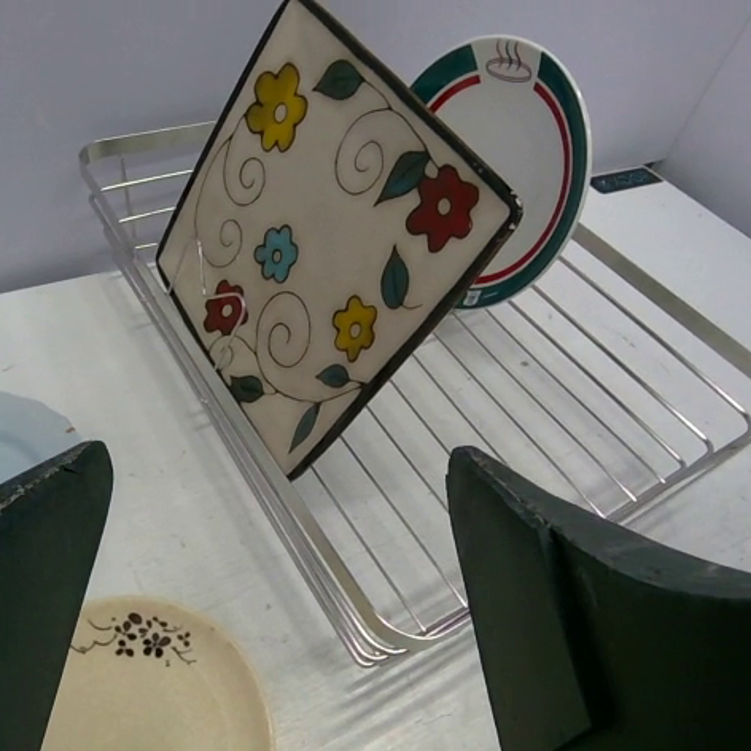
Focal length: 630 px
Question: Would a person facing the camera need to reach to their left to get the dish rack at (591, 381)?
Answer: yes

Question: Suppose two copies of the dish rack at (591, 381) slid sideways at the same speed in opposite directions. Which way, left or right, is the one that exits the photo last going?
Answer: left

